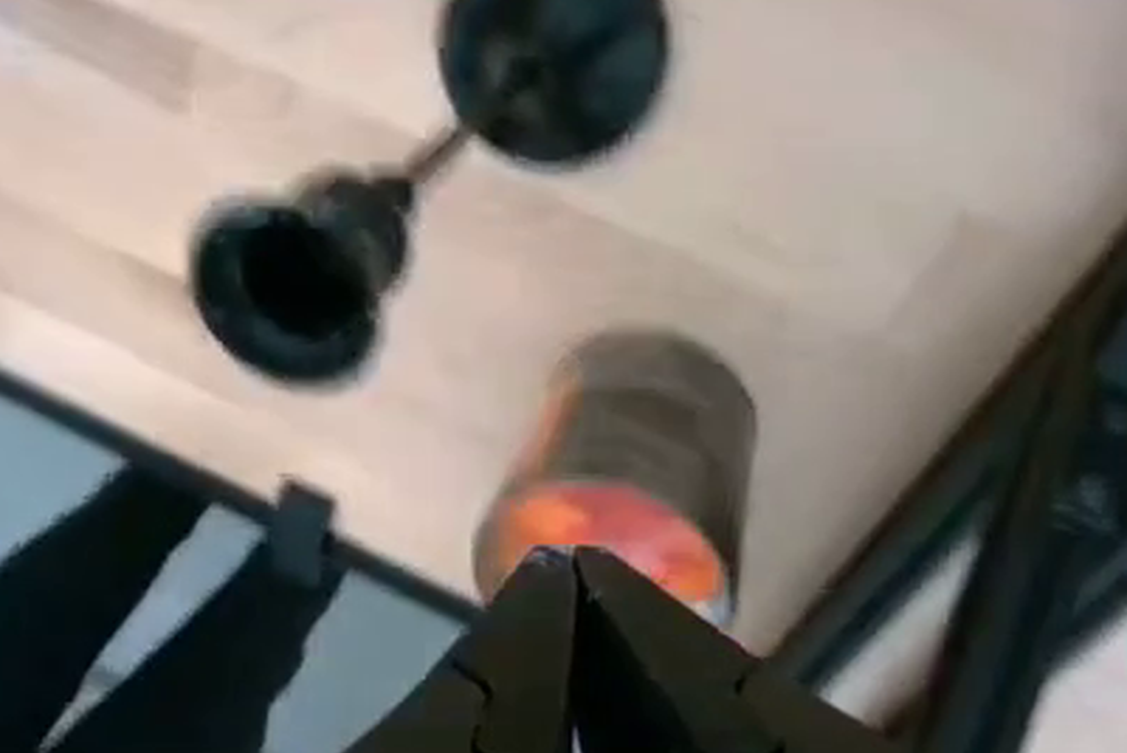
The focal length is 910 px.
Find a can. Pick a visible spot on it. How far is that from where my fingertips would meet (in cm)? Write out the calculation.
Where the fingertips would meet: pixel (566, 582), depth: about 10.9 cm
Can: pixel (629, 478), depth: about 25.5 cm
Forward = object depth - fingertip depth = 25.5 - 10.9 = 14.6 cm
Right of the fingertips: about 3.2 cm
Down from the fingertips: about -0.4 cm
Straight-line distance = sqrt(forward^2 + right^2 + down^2) = sqrt(14.6^2 + 3.2^2 + (-0.4)^2) = 15.0 cm
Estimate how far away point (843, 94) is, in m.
0.261
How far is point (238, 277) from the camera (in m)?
0.151
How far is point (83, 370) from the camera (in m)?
0.427
